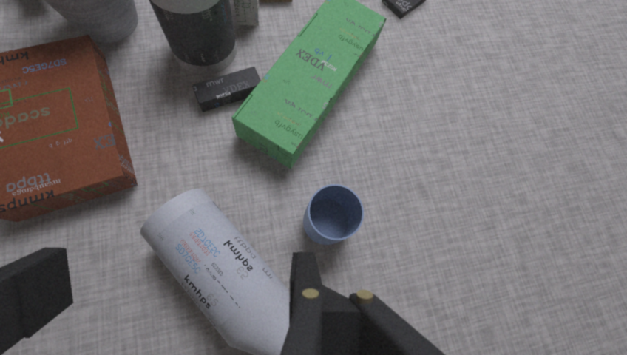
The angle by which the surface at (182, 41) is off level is 90 degrees.
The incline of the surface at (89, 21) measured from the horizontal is 80 degrees.
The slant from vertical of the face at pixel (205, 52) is 0 degrees.
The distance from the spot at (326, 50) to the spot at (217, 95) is 12 cm.
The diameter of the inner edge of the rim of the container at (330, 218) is 4 cm.
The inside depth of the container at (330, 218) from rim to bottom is 5 cm.
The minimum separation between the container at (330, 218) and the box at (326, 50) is 4 cm.
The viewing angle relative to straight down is 18 degrees.
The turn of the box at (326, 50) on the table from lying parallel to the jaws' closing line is 60 degrees.
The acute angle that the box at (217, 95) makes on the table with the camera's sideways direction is 24 degrees.
